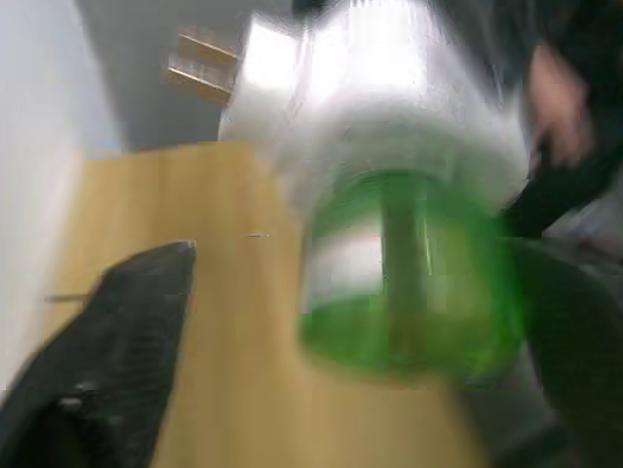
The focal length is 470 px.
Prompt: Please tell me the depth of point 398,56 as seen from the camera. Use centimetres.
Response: 8.2 centimetres

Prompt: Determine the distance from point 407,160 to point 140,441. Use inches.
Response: 2.4 inches

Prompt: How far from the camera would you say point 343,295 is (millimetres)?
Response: 78 millimetres

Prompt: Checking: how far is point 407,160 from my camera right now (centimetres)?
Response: 8.3 centimetres

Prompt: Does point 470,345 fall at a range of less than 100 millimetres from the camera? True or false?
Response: true

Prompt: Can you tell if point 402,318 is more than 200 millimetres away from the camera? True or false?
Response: false

